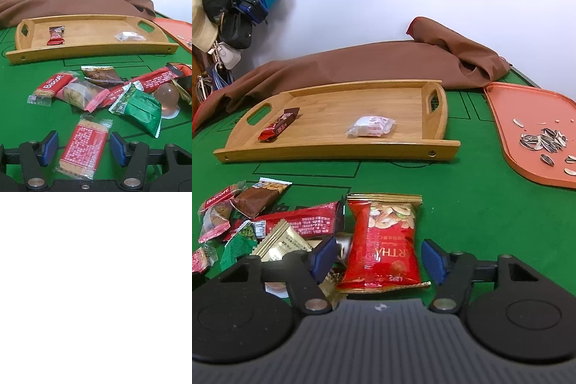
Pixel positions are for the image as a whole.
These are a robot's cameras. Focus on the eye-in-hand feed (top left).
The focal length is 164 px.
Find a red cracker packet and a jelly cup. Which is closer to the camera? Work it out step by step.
Red cracker packet: pixel (85, 148), depth ≈ 15.6 cm
Jelly cup: pixel (167, 95), depth ≈ 19.1 cm
Compare the depths: 15.6 < 19.1
Closer to the camera: red cracker packet
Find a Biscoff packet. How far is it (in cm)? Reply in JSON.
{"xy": [51, 85], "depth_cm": 22.2}
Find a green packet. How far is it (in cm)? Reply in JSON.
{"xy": [141, 106], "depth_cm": 18.2}
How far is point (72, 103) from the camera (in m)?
0.202
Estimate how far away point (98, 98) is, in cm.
19.7
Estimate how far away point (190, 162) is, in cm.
7.2
